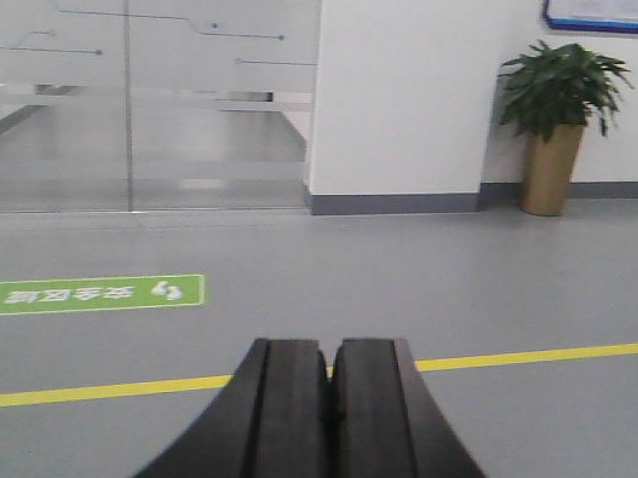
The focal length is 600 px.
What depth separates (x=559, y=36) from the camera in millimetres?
3319

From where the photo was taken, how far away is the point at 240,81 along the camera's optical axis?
2.91 meters

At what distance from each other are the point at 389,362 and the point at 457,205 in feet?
10.85

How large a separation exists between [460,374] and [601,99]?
1935 millimetres

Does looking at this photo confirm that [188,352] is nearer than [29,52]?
Yes

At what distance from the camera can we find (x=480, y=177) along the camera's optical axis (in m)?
3.30

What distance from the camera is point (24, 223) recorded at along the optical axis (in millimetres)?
2799

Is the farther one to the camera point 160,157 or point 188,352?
point 160,157

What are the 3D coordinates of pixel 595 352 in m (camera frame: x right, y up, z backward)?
(0.897, -0.368, -1.972)

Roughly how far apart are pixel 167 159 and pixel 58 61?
0.65m

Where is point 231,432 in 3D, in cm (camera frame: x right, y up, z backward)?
(-1.4, -3.1, -9.9)

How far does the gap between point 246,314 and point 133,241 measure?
2.759 ft

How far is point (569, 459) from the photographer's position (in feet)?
4.91

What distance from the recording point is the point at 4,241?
2576 millimetres

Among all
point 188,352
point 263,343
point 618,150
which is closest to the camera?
point 263,343

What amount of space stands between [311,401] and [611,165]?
4010 mm

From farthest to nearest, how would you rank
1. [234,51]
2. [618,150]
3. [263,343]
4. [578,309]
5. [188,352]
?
[618,150], [234,51], [578,309], [188,352], [263,343]

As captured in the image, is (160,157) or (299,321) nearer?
(299,321)

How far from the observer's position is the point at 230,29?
9.238 feet

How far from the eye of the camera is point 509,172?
3469mm

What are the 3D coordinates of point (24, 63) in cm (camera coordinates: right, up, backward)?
(-133.3, 79.7, -268.9)

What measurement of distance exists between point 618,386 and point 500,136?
6.173 ft

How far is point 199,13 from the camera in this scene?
2.76 m
